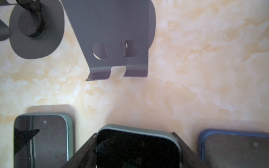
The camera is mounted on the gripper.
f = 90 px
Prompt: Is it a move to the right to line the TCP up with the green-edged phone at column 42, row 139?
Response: No

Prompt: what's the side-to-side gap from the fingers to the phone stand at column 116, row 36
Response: Left: 0.013 meters

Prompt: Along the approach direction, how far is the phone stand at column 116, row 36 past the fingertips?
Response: About 0.022 meters

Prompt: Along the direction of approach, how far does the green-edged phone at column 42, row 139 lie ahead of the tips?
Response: About 0.007 meters

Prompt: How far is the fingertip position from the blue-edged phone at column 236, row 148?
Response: About 0.091 meters

